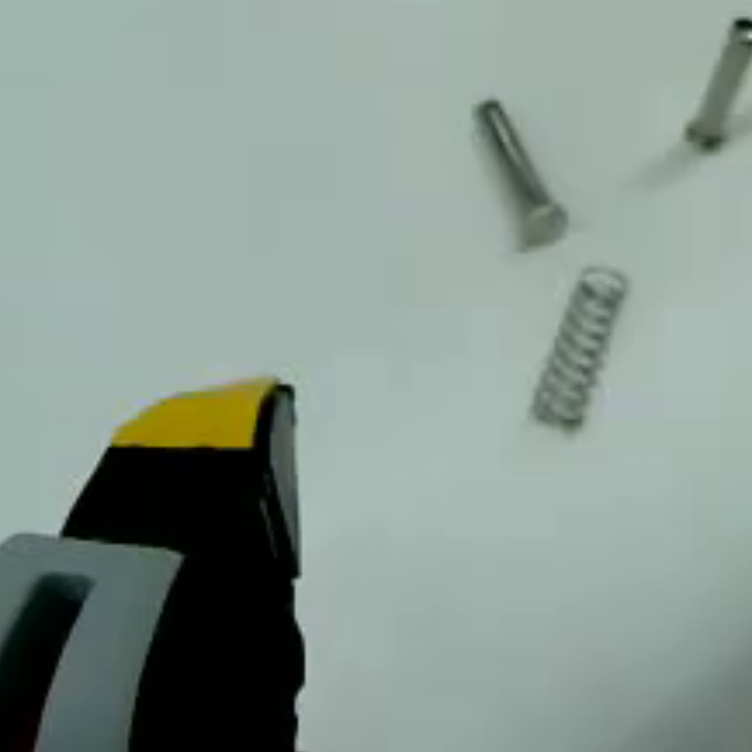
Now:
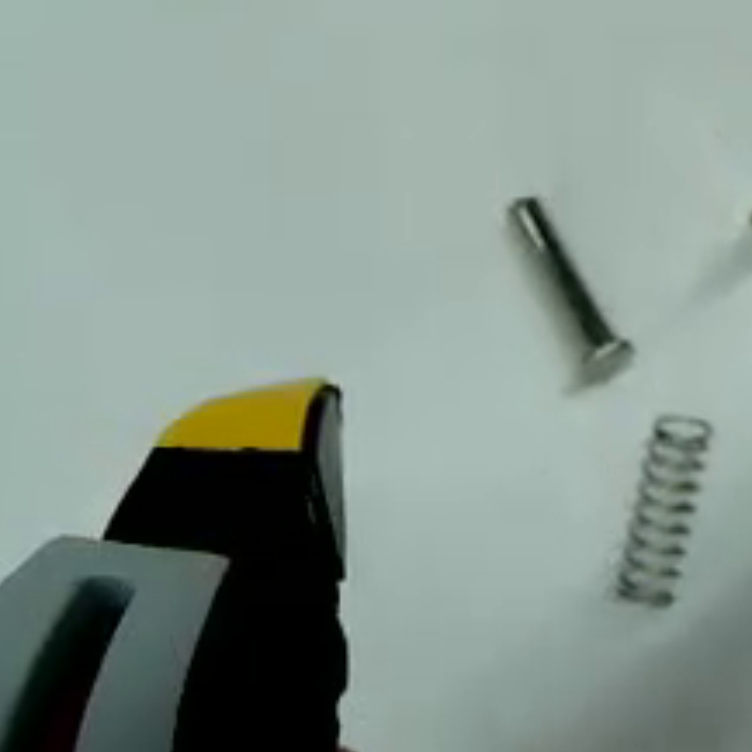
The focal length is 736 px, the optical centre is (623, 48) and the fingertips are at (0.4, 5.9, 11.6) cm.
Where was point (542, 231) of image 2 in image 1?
[501, 128]
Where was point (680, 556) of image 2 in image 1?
[590, 384]
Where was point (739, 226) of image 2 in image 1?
[676, 137]
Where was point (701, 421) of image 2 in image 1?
[619, 274]
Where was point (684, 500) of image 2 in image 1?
[598, 340]
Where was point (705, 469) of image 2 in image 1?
[619, 316]
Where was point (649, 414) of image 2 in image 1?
[576, 269]
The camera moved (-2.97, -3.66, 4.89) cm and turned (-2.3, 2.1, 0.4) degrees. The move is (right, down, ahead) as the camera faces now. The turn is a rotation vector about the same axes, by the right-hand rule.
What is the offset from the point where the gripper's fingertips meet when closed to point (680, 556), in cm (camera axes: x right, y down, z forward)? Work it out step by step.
Match in image 1: (590, 384)
Lens distortion: too large to triangulate
Depth: about 15.8 cm
Right of the camera: about 1.5 cm
Down from the camera: about 13.2 cm
From the fingertips = (right, down, depth) - fingertips = (1.5, 13.2, 15.8) - (0.4, 5.9, 11.6) = (1.1, 7.3, 4.2) cm
If I closed now, would that point be between the fingertips? no
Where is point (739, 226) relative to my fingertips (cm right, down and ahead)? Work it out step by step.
Match in image 1: (676, 137)
Lens distortion: small
Without the rotation = (676, 137) rotated by (2.3, -2.1, -0.4) degrees = (649, 107)
Shift in y = 107 - 226 = -119 px
Pixels from centre = 107 - 48 = 59 px
Depth = (focal length * move down - pixels from centre * move ahead) / shift = (736 * (-3.66) - 59 * 4.89) / (-119) = (-2693.76 - 288.51) / (-119) = -2982.27 / (-119) = 25.1 cm
Right of the camera: about 4.1 cm
Down from the camera: about 6.2 cm
From the fingertips = (right, down, depth) - fingertips = (4.1, 6.2, 25.1) - (0.4, 5.9, 11.6) = (3.7, 0.3, 13.5) cm
If I closed now, would that point be between the fingertips? no
